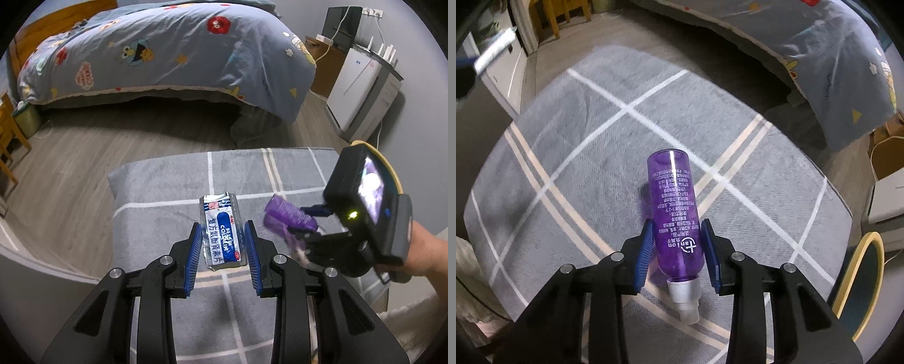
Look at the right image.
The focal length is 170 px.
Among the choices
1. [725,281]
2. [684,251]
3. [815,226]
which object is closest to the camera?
[725,281]

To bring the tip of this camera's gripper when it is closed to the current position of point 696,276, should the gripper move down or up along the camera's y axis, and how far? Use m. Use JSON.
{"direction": "down", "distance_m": 0.024}

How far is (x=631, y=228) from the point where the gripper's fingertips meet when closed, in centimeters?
4.2

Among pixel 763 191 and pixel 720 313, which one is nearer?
pixel 720 313

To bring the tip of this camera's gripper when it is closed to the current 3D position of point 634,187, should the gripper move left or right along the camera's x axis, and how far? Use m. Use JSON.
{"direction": "left", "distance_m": 0.039}

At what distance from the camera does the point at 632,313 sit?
0.116m

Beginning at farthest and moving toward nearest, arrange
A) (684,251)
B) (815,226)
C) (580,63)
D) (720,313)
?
(580,63) > (815,226) > (720,313) > (684,251)

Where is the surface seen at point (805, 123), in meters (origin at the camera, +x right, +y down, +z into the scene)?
(0.378, -0.178, 0.384)

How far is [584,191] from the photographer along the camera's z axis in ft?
0.471

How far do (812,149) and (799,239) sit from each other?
53.4cm

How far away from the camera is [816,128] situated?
1.230 feet

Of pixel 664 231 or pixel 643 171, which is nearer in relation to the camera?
pixel 664 231

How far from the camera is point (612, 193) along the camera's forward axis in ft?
0.481

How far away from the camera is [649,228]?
104 millimetres

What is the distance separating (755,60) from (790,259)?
86.9 centimetres

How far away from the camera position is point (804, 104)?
1.078 ft

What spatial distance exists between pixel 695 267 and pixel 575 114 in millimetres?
200

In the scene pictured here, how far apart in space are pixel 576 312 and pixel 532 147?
7.49 inches

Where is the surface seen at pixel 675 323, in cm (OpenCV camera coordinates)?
(-0.2, 12.4, 11.6)

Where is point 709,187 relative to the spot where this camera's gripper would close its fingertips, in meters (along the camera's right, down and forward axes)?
(0.028, -0.033, 0.029)

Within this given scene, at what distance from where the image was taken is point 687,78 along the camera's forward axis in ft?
0.642

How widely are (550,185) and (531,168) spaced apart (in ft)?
0.129

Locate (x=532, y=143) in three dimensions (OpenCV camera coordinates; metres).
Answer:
(-0.175, -0.048, 0.148)

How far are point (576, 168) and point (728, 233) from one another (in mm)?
157

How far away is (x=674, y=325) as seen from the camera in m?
0.115

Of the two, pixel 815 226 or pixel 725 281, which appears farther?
pixel 815 226

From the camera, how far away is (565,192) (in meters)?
0.140
